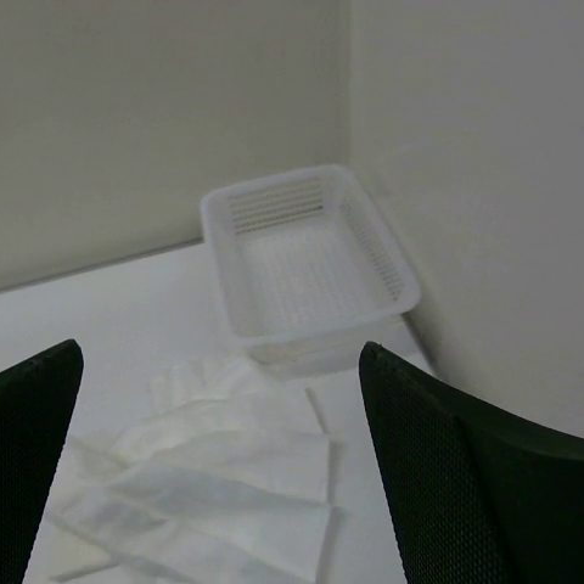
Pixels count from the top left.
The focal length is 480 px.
What is the separation between the fingertips and the clothing located at (217, 476) in m?
Approximately 0.436 m.

